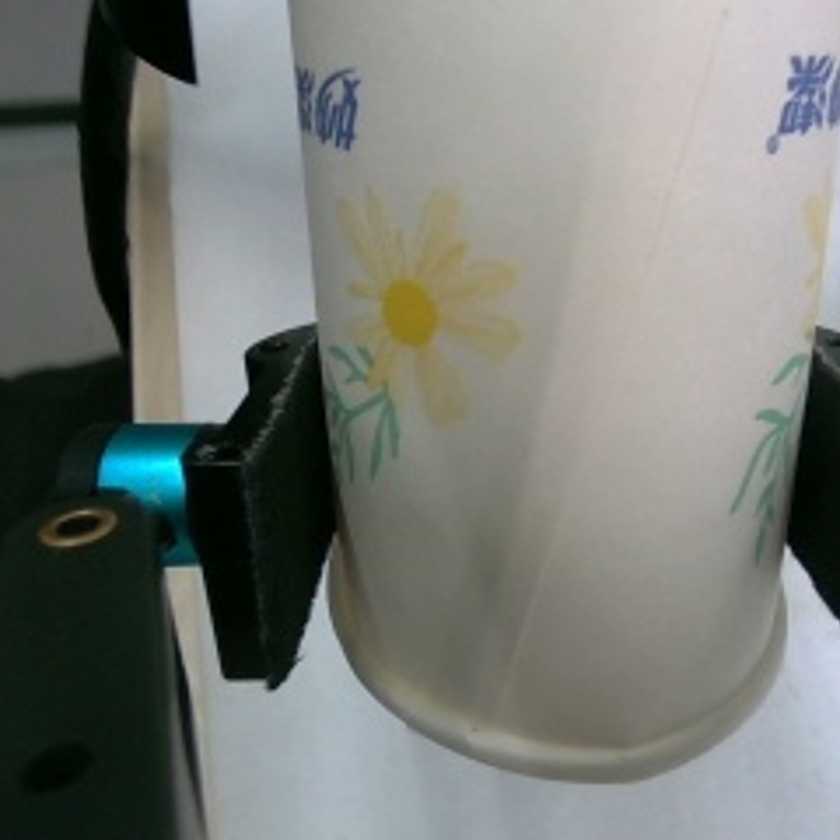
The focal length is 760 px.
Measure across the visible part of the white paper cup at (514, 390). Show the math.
Physical size: about 5.5 cm
Edges: (323, 390), (806, 390)
Size in the image = 806 - 323 = 483 px
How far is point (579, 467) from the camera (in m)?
0.077
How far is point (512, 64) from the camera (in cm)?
6.5
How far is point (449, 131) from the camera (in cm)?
6.8
